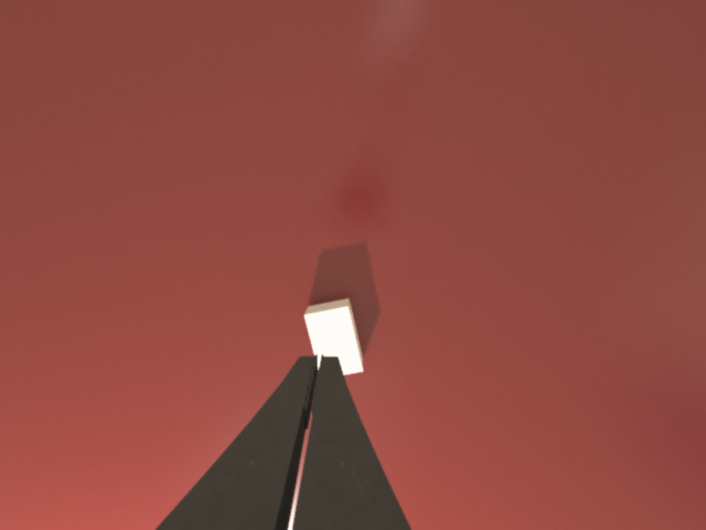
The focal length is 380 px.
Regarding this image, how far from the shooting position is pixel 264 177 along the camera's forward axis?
35.2 cm

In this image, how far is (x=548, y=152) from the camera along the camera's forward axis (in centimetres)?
34.0

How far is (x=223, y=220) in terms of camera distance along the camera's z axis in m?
0.36

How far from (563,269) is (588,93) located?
0.16 metres

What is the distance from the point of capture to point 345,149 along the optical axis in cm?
34.4

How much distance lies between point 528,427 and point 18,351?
0.55 meters

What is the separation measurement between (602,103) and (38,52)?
49.8cm

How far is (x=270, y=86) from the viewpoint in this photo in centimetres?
33.5

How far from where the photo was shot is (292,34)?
325 mm

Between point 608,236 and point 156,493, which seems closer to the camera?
point 608,236

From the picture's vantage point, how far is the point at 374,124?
33.9 centimetres

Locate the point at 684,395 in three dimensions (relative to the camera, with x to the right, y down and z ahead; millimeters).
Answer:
(340, 134, 388)

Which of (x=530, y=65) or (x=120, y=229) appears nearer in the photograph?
(x=530, y=65)

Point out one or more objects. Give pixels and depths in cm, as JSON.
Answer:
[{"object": "block", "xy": [334, 334], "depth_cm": 35.8}]

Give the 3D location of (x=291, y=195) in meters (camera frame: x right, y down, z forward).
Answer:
(-0.057, -0.065, 0.355)

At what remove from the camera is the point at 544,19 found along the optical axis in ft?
1.04

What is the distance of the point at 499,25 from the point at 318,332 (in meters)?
0.31

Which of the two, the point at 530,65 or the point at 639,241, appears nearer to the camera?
the point at 530,65
